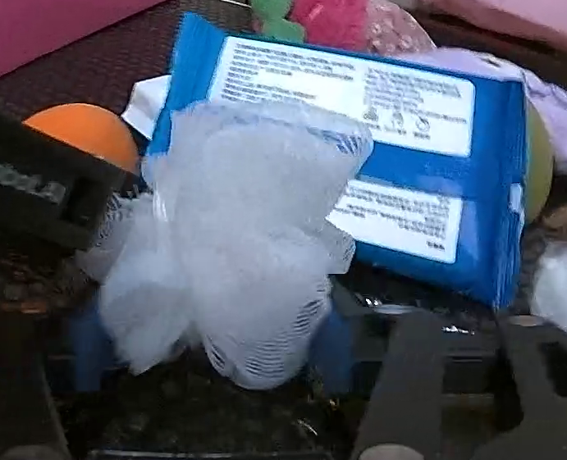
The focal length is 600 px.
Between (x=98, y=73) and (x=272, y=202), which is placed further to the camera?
(x=98, y=73)

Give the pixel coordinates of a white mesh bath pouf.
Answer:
[235,227]

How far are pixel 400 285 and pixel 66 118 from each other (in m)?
0.119

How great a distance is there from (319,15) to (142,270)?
17.8cm

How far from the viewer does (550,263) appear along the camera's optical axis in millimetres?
158

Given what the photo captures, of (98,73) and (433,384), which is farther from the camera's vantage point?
(98,73)

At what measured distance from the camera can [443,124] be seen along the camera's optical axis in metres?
0.204

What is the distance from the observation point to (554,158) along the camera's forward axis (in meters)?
0.238

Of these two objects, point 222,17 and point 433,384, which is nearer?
point 433,384

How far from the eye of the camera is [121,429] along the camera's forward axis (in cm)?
12.6

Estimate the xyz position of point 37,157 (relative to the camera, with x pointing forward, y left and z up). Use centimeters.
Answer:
(9.9, 4.2, 1.2)

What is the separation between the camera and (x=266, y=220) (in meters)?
0.113

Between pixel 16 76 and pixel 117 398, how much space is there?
21.0cm

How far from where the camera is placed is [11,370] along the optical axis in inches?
2.99

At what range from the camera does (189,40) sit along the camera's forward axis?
0.215 m

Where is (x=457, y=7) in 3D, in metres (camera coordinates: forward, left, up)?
(0.842, -0.265, 0.320)

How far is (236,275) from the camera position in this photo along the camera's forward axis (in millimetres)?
110

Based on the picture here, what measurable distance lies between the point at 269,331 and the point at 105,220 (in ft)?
0.124
